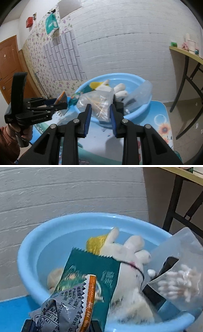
How far is the light blue basin @ x=143, y=328 from where the picture was taken? (in inches) Number only. 5.4
How far off is the bag @ x=184, y=281 from whoever took this picture? (in inches) Number only. 5.8
Along the viewing direction, how far away is pixel x=33, y=275? (in inches) Number only. 6.9
